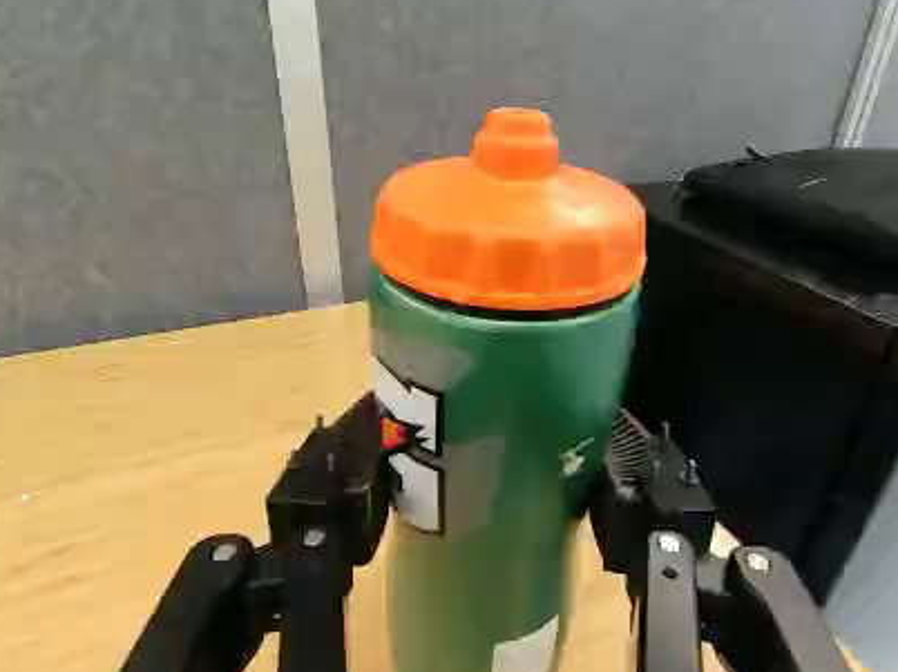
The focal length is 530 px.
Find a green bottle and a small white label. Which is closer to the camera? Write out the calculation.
Green bottle: at (481, 594), depth ~ 15.4 cm
Small white label: at (528, 661), depth ~ 17.9 cm
Depths: 15.4 < 17.9
Closer to the camera: green bottle
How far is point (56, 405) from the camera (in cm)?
41.3
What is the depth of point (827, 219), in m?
0.497
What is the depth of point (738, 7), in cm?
67.2
